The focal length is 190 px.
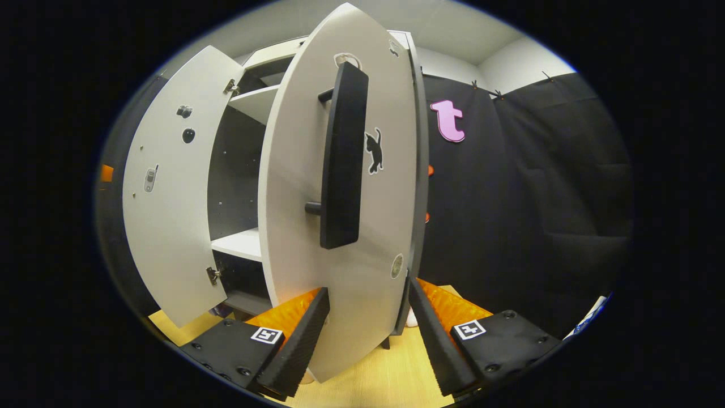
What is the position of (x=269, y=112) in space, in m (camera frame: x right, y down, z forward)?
(-0.299, -0.348, 0.441)

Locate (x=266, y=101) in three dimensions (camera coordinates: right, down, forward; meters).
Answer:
(-0.267, -0.338, 0.361)

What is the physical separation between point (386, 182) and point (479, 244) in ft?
2.753

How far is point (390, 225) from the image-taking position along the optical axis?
0.802 ft

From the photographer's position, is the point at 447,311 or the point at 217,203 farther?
the point at 217,203

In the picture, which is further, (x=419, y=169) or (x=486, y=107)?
(x=486, y=107)

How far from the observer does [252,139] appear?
0.491m

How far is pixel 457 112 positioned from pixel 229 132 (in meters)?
1.029

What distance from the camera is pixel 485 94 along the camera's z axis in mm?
724

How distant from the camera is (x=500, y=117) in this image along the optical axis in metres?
0.724

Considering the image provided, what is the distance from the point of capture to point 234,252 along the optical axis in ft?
1.067

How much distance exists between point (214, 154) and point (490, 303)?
1.477 m

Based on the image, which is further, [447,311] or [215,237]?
[215,237]

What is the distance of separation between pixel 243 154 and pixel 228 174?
0.104 metres

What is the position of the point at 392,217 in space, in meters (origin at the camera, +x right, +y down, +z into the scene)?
(0.042, 0.015, 0.248)

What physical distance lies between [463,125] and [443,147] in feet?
0.697

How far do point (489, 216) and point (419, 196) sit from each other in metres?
0.730

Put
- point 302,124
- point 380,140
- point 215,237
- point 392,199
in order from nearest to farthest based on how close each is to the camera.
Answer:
point 302,124
point 380,140
point 392,199
point 215,237

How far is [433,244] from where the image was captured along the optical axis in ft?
2.607

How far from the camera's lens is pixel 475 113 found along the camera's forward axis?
740mm

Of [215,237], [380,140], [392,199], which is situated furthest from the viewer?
[215,237]

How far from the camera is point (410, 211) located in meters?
0.299

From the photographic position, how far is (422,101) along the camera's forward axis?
0.285m
